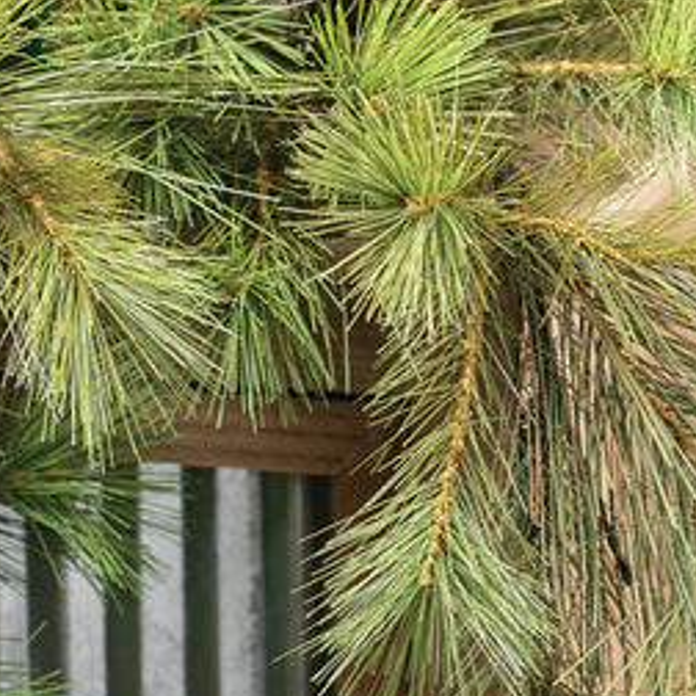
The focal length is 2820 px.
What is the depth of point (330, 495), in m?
0.892
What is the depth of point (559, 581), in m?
0.786
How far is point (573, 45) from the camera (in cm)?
85.2
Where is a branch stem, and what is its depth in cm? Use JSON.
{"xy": [454, 446], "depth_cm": 75.9}
